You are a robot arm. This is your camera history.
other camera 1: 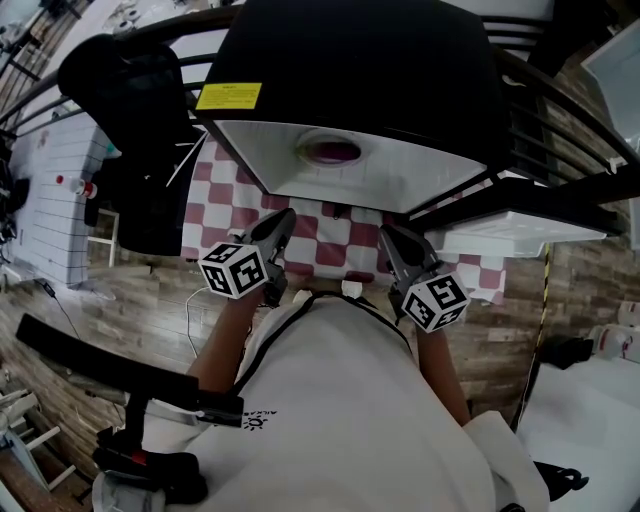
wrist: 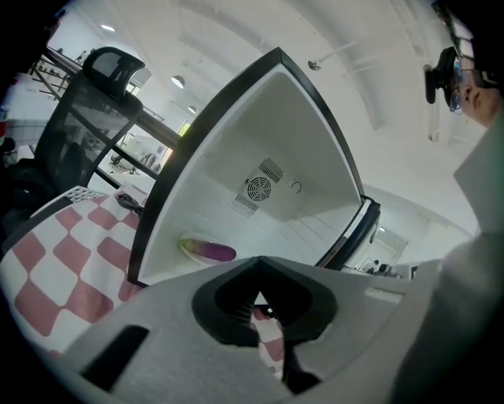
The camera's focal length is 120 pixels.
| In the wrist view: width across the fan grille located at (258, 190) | 8.8 cm. |
